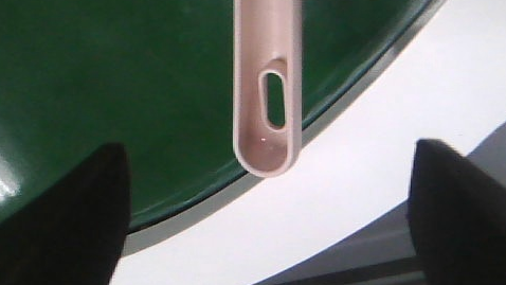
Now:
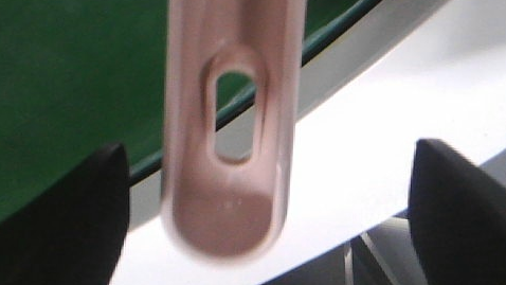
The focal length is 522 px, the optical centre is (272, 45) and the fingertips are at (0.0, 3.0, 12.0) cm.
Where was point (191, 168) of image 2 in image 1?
[253, 127]
